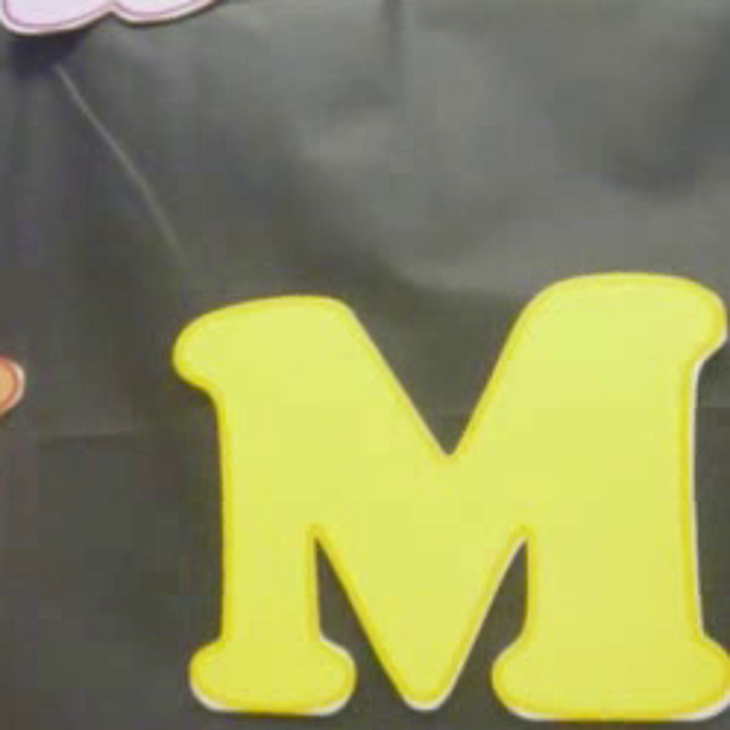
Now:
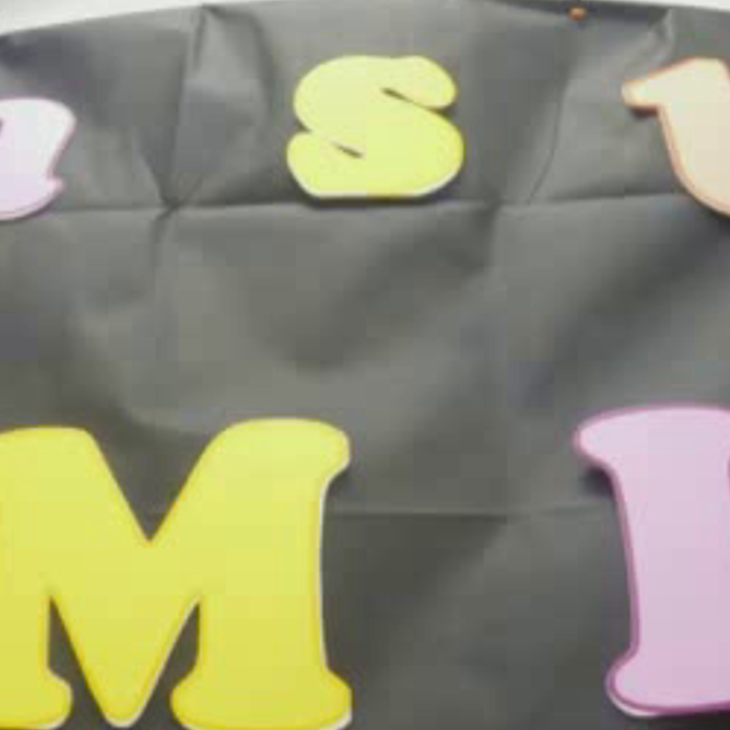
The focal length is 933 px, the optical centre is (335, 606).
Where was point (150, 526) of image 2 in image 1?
[447, 431]
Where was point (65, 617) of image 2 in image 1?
[338, 560]
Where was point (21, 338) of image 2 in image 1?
[225, 176]
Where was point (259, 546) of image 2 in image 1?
[605, 457]
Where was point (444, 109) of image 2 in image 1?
out of view
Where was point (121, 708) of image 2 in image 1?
[424, 684]
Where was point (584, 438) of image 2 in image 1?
out of view
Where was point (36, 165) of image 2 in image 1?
out of view
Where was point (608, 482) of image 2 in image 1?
out of view
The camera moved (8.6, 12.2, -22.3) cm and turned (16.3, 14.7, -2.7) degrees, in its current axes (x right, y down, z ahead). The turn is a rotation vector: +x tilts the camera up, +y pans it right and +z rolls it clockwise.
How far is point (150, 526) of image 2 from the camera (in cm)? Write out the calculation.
In image 1: (447, 431)
Lens distortion: too large to triangulate
Depth by eye: about 79.9 cm
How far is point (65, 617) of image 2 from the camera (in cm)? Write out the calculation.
In image 1: (338, 560)
Lens distortion: small
Corrected for the turn = (338, 560) rotated by (-16.3, -14.7, 2.7) degrees = (84, 828)
Parallax in y = 828 - 617 = 211 px
Pixels from centre = 828 - 606 = 222 px
Depth = (focal length * move down - pixels from centre * move ahead) / parallax = (933 * 12.2 - 222 * (-22.3)) / 211 = (11382.6 - (-4950.6)) / 211 = 16333.2 / 211 = 77.4 cm
